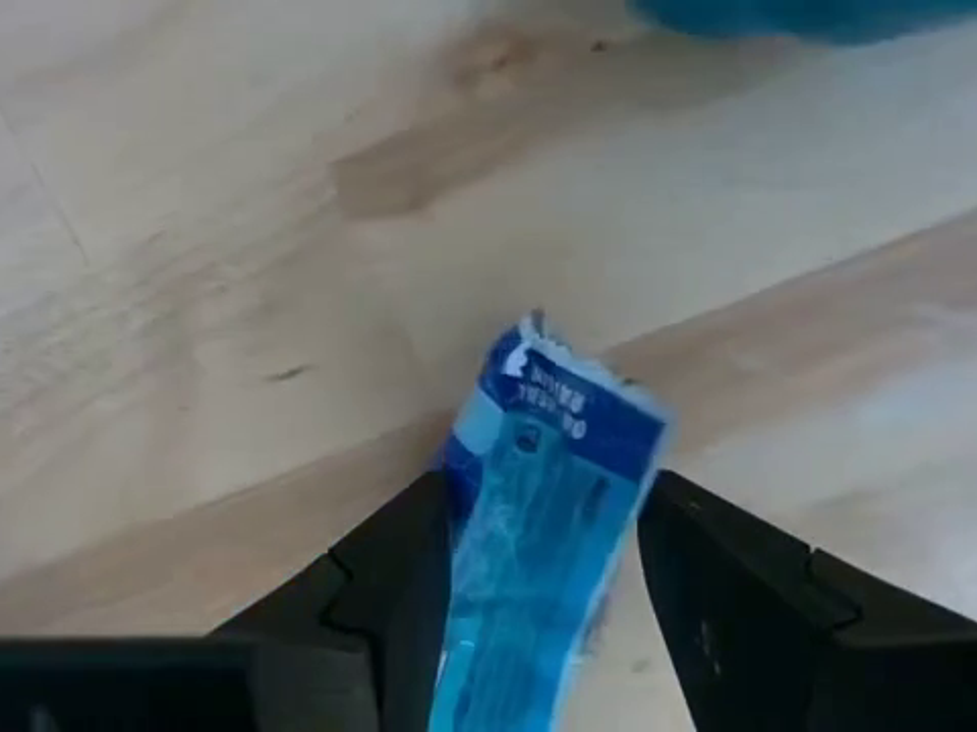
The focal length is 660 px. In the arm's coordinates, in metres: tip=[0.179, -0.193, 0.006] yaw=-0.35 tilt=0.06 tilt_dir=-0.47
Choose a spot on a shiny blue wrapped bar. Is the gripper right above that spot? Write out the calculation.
Shiny blue wrapped bar: pixel (540, 517)
Where the gripper would land: (540, 487)
Offset right in the image ≈ -0.001 m
Offset up in the image ≈ 0.001 m
Image right, in the arm's axes = (cos(yaw), sin(yaw)) = (cos(-0.35), sin(-0.35)) = (0.939, -0.343)
Image up, in the arm's axes = (-sin(yaw), cos(yaw)) = (0.343, 0.939)
Move = offset right × image right + offset up × image up = -0.001 × (0.939, -0.343) + 0.001 × (0.343, 0.939) = (-0.001, 0.001) m
Target = tip + move = (0.179, -0.193) + (-0.001, 0.001) = (0.178, -0.192) m
Distance to move = √((-0.001)² + 0.001²) = 0.001 m
Lined up (within 0.02 m)? 0.001 < 0.02, so yes
